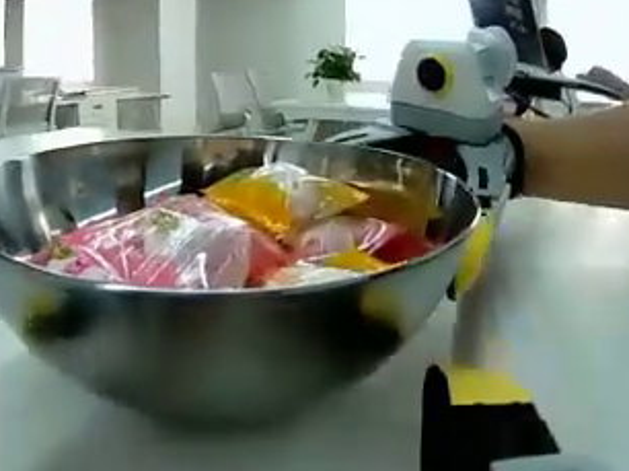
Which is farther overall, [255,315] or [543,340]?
[543,340]

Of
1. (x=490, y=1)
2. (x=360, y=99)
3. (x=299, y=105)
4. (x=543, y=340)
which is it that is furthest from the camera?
(x=360, y=99)

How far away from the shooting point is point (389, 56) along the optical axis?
4310mm

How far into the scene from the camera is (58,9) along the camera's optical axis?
13.624ft

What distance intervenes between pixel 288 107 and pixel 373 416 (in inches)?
87.53

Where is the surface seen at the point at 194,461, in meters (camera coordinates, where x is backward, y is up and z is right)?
(-0.137, -0.083, -0.037)

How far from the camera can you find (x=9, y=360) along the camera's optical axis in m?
0.162

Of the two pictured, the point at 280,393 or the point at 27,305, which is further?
the point at 280,393

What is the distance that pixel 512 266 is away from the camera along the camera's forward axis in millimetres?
319

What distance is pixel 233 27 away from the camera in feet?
14.928

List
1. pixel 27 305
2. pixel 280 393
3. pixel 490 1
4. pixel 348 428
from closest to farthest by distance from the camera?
pixel 27 305
pixel 280 393
pixel 348 428
pixel 490 1

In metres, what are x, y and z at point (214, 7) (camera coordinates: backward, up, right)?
(-4.513, 2.682, -1.091)

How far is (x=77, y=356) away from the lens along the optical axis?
9.4cm

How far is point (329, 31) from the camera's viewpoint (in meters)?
4.372

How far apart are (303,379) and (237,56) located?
199.43 inches

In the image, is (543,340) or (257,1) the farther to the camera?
(257,1)

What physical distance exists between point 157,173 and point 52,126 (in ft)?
8.454

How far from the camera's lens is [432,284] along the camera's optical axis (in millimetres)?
118

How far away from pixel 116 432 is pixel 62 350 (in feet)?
0.221

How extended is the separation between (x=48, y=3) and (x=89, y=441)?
593.6cm

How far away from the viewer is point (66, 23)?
13.741 ft

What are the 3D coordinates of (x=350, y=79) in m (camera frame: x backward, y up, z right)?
(-2.787, 1.028, 0.271)

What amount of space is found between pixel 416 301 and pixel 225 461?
0.088 metres
